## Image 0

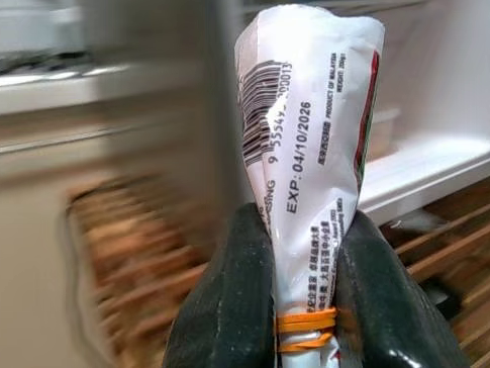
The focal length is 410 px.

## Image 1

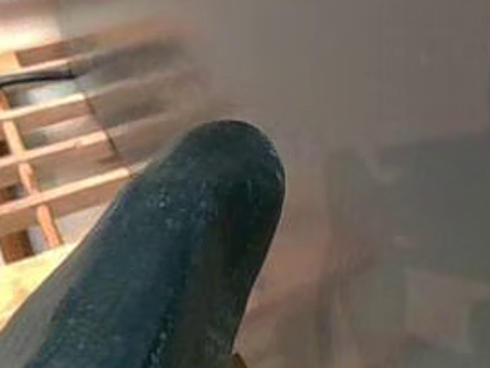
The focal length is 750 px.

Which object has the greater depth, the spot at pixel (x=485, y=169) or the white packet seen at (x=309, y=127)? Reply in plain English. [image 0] Between the spot at pixel (x=485, y=169) and the white packet seen at (x=309, y=127), the object deeper in the scene is the spot at pixel (x=485, y=169).
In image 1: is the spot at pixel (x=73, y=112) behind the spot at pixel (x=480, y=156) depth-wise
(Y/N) Y
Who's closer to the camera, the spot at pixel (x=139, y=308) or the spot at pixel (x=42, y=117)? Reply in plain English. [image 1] When the spot at pixel (x=139, y=308) and the spot at pixel (x=42, y=117) are compared by distance to the camera, the closer is the spot at pixel (x=139, y=308).
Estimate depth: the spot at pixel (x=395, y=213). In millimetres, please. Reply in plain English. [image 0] In camera coordinates, the spot at pixel (x=395, y=213) has a depth of 417 mm.
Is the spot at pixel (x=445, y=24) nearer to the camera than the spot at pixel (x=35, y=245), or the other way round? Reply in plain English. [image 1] Looking at the spot at pixel (x=35, y=245) and the spot at pixel (x=445, y=24), the camera sits closer to the spot at pixel (x=445, y=24).
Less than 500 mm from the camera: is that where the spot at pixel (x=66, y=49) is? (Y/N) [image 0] N
